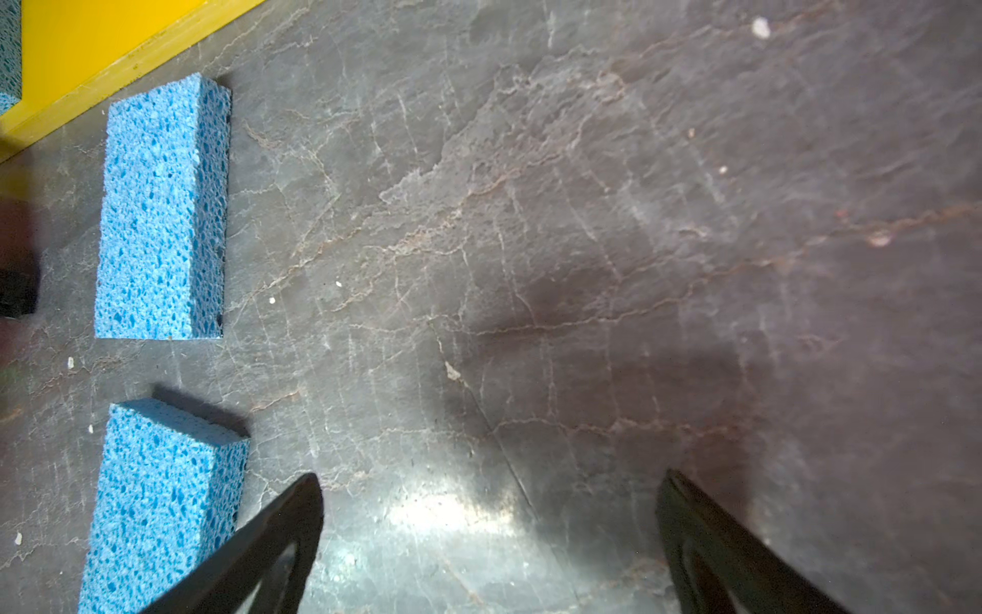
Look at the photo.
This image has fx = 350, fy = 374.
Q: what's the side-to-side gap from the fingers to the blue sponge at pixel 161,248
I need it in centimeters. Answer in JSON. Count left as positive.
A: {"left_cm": 15}
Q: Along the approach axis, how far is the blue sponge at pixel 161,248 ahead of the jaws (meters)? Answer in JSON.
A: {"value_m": 0.10}
